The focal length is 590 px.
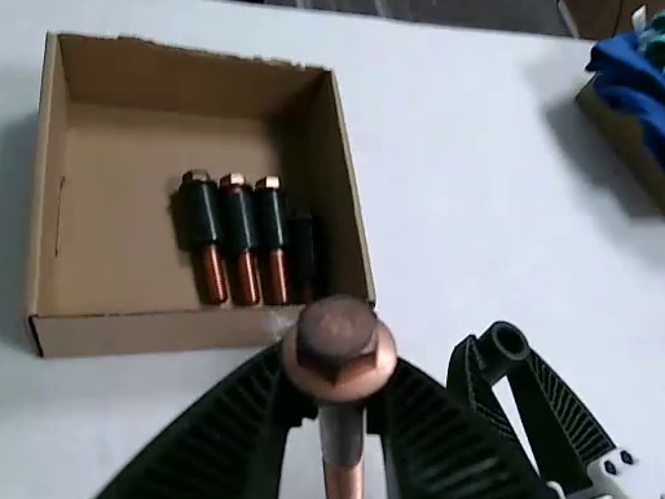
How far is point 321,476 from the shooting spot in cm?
28.7

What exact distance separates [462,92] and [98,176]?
0.833ft

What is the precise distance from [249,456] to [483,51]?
418mm

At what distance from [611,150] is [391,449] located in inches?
16.81

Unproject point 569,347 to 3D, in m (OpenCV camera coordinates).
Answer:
(0.150, 0.062, 0.367)

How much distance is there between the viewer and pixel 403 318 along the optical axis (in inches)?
13.20

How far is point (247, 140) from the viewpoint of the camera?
1.135 feet

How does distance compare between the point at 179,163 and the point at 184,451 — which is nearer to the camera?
the point at 184,451

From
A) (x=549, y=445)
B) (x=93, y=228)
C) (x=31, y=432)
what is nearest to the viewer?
(x=549, y=445)

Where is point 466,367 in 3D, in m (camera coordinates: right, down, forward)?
(0.049, 0.044, 0.215)

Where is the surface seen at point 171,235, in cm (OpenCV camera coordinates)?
(-8.3, -0.7, 30.8)

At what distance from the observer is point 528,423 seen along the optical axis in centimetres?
22.5

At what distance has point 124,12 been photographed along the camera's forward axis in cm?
34.9

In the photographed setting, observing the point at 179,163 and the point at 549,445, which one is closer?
the point at 549,445

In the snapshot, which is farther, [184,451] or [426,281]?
[426,281]

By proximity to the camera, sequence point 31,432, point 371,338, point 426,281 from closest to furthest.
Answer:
point 371,338
point 31,432
point 426,281

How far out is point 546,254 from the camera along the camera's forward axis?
39.0 centimetres

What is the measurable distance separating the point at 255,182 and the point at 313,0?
1.042 meters

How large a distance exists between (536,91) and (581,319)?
18.3 centimetres

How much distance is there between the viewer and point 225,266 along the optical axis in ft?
1.022

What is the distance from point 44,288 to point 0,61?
141mm

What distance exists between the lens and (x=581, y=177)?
430 mm

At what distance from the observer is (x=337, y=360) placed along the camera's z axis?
108 millimetres
